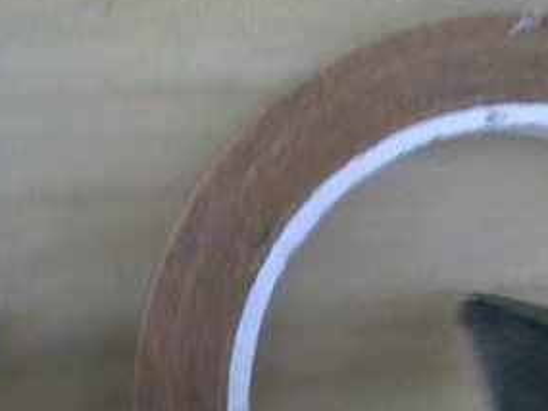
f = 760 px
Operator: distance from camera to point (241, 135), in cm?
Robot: The camera is 10.9 centimetres from point (241, 135).
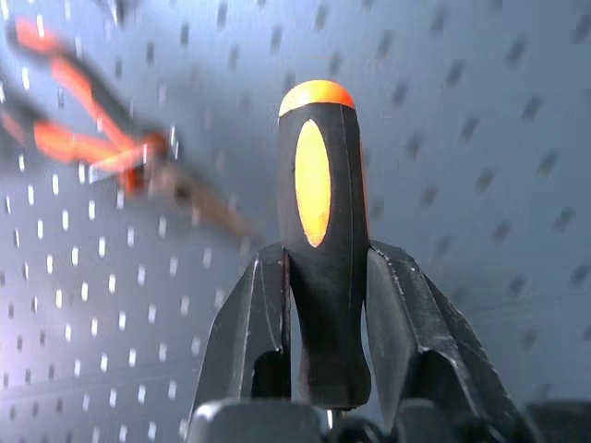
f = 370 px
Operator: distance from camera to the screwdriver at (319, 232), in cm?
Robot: The camera is 9.0 centimetres from the screwdriver at (319, 232).
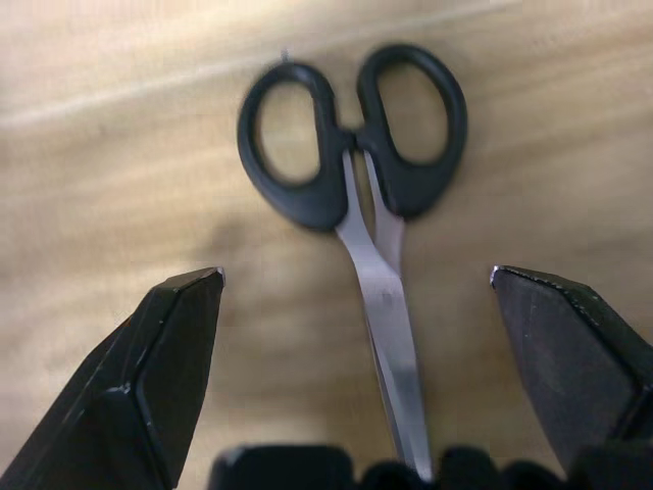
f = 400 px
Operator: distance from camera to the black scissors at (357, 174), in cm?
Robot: The camera is 11.3 centimetres from the black scissors at (357, 174).
